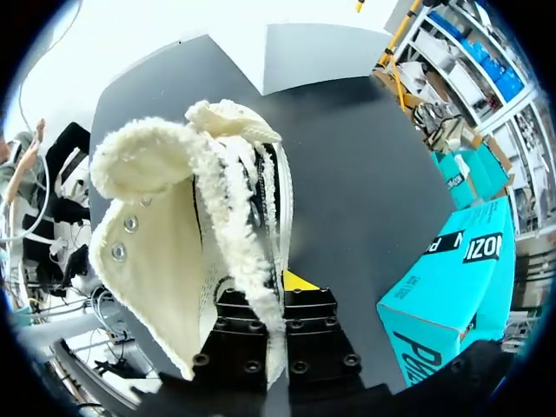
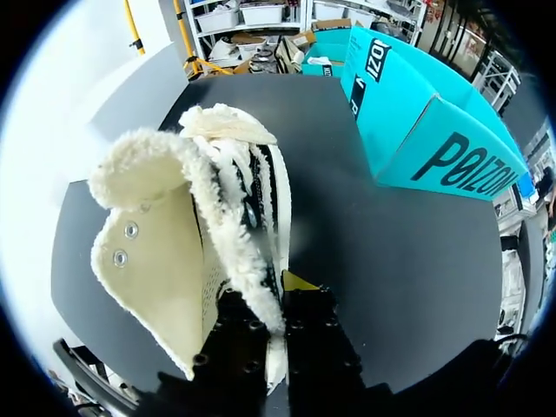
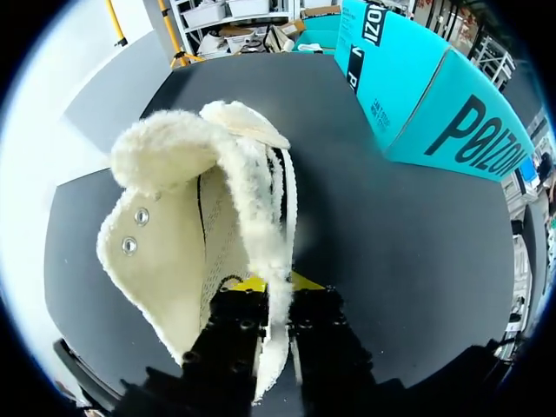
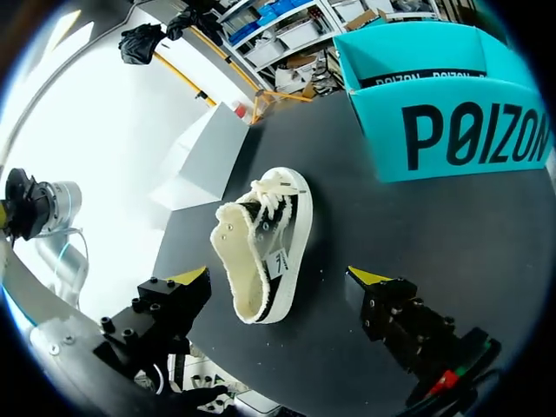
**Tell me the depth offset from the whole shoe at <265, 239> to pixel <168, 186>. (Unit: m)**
Approximately 0.238 metres.

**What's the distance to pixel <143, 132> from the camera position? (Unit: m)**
Maybe 1.217 metres.

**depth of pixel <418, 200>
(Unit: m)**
The camera is 0.195 metres from pixel <418, 200>.

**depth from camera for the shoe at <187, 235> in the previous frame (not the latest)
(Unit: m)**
Depth: 0.127 metres.

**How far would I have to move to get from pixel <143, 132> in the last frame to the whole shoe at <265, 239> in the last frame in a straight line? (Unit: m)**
Close to 1.723 metres.

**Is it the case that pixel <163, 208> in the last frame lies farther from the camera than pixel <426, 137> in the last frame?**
Yes

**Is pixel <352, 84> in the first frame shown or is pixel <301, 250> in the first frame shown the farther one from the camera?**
Pixel <352, 84> in the first frame shown is the more distant one.

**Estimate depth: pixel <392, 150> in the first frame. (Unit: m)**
About 0.278 metres from the camera.

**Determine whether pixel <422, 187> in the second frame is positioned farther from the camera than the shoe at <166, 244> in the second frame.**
Yes

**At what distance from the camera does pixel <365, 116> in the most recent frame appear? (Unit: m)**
Around 0.150 metres.

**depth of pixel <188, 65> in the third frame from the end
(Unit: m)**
Approximately 1.309 metres.

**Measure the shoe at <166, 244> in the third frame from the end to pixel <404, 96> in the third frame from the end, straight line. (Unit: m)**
Around 0.252 metres.

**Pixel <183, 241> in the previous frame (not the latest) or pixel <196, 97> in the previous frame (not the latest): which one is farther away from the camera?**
Pixel <196, 97> in the previous frame (not the latest) is the more distant one.

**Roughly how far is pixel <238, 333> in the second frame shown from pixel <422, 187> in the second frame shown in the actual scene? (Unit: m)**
About 0.289 metres apart.

